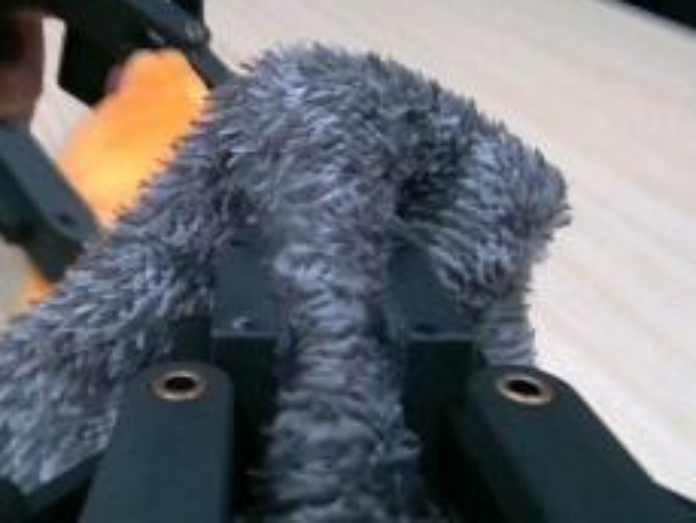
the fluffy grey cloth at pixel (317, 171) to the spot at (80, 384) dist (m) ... 0.040
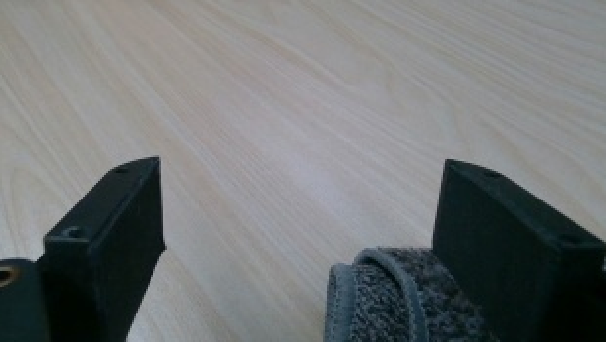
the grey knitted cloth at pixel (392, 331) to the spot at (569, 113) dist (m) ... 0.156
